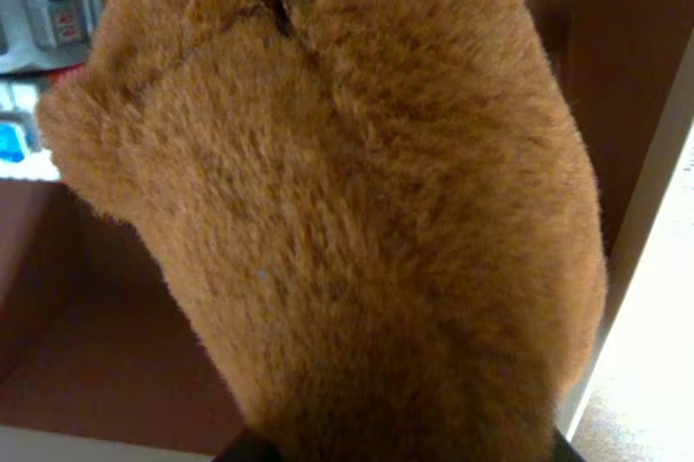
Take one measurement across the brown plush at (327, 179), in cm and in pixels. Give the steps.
Physical size ~ 8.0 cm
Opposite edges: (66, 179), (592, 179)
Apparent size = 592 - 66 = 526 px
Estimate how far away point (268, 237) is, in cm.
6.7
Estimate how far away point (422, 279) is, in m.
0.067
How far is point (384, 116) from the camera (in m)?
0.068
